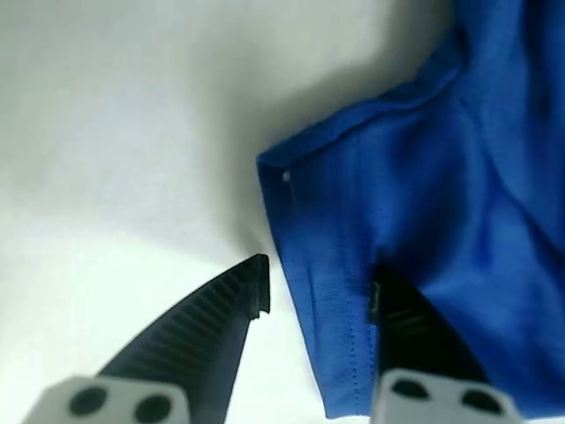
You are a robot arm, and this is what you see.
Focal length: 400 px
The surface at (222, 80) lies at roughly 108 mm from the camera.
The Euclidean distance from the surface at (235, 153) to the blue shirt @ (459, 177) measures 66 mm.
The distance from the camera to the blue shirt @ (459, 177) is 117 mm.
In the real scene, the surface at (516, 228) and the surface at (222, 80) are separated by 99 mm, point to point.
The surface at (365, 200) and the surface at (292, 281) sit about 35 mm from each other.
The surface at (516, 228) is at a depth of 125 mm.
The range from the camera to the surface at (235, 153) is 117 mm.
